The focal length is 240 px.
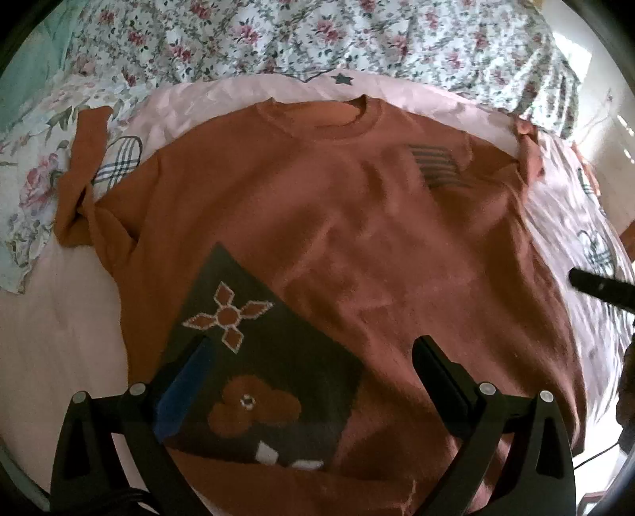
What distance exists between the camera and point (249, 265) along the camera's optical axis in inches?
7.70

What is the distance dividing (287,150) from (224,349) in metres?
0.21

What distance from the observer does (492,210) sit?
9.22 inches

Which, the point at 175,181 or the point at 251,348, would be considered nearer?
the point at 251,348

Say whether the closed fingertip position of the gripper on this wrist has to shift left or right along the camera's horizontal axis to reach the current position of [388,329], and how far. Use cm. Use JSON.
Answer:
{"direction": "right", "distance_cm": 5.8}

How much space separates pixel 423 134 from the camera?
0.983 ft

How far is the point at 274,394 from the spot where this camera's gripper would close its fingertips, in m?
0.06

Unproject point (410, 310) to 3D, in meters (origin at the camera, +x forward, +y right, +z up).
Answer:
(0.183, 0.078, -0.035)

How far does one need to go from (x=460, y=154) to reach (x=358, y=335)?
310 millimetres

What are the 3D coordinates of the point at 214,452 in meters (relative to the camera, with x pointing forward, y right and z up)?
(0.125, -0.069, -0.131)

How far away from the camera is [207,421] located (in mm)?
136

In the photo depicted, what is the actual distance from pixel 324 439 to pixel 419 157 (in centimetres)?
32.2

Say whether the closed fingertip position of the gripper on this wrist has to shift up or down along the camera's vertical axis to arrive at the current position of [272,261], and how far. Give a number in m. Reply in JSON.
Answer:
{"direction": "up", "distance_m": 0.039}

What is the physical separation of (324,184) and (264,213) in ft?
0.23

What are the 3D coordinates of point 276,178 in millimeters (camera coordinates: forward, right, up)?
(238, -37, 89)

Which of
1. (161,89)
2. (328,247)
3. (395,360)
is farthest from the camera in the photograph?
(161,89)

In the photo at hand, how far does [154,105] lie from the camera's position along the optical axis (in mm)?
294

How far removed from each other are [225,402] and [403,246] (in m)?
0.20

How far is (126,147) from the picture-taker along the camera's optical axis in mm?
262

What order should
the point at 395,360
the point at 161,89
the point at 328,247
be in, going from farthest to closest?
1. the point at 161,89
2. the point at 328,247
3. the point at 395,360

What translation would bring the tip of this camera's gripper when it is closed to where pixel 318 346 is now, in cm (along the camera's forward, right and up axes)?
(3.7, 0.5, -2.2)

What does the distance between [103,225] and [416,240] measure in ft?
1.06

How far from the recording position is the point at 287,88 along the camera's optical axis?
32.3 centimetres

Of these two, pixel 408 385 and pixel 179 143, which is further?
pixel 179 143

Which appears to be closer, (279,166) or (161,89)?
(279,166)

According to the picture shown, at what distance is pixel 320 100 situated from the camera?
31.2 centimetres

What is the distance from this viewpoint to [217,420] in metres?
0.14
